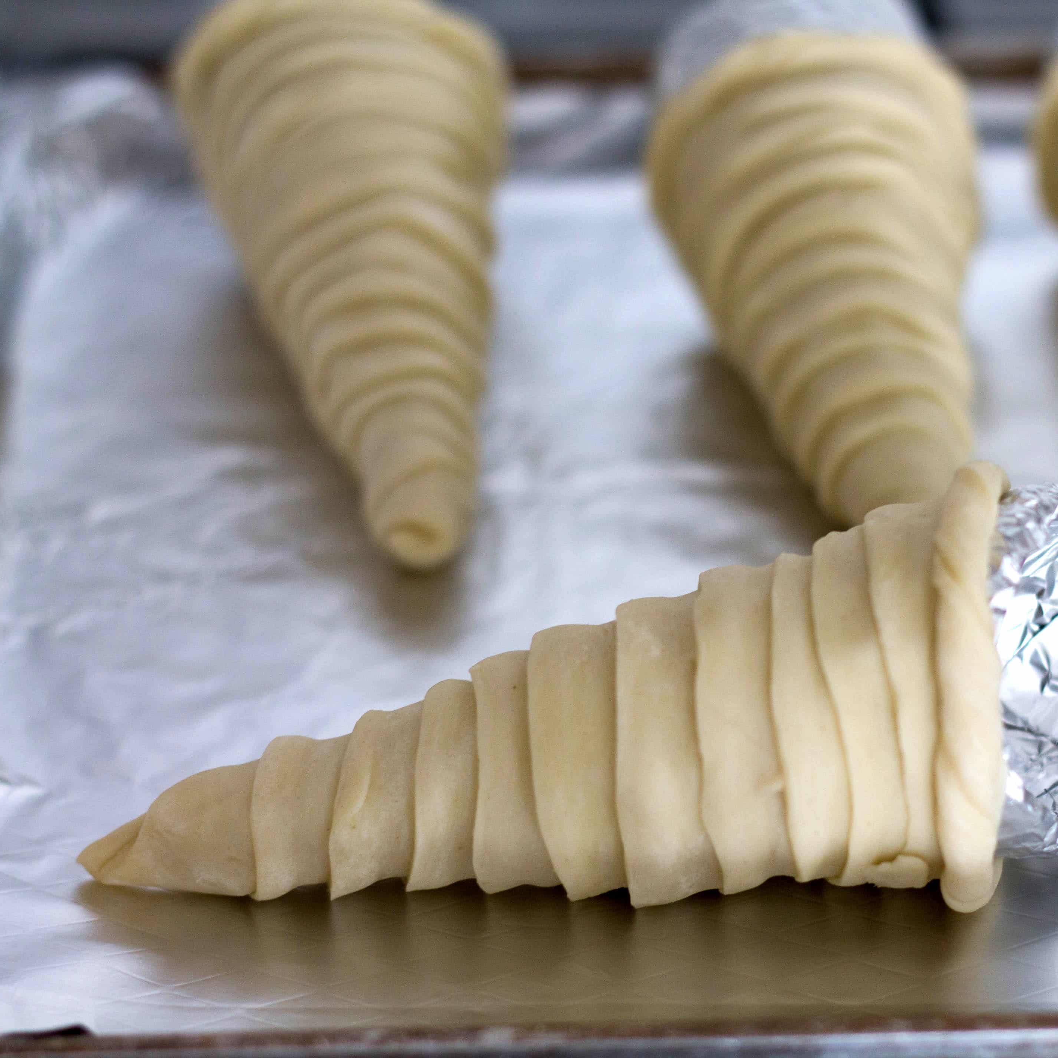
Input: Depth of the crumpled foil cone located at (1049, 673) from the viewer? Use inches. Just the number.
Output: 11.9
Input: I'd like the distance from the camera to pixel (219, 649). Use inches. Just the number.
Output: 15.2
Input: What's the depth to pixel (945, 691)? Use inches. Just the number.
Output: 11.7
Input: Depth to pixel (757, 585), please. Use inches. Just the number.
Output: 12.4
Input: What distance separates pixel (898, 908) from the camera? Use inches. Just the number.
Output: 12.5
